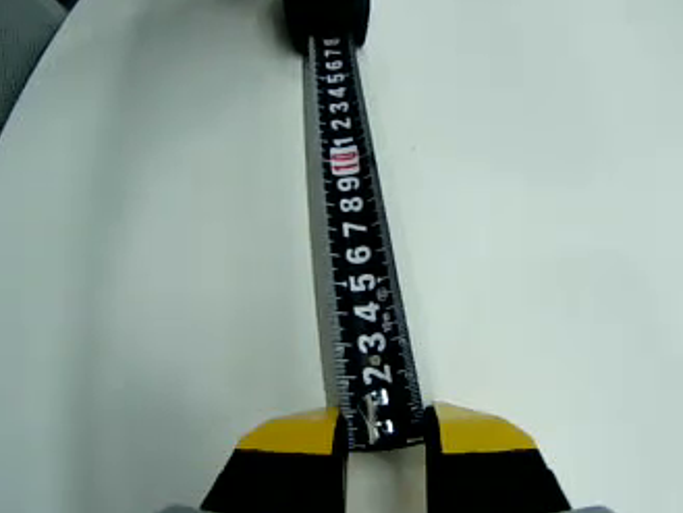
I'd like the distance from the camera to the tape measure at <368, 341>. Around 4.9 in
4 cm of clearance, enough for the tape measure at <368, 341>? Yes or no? Yes
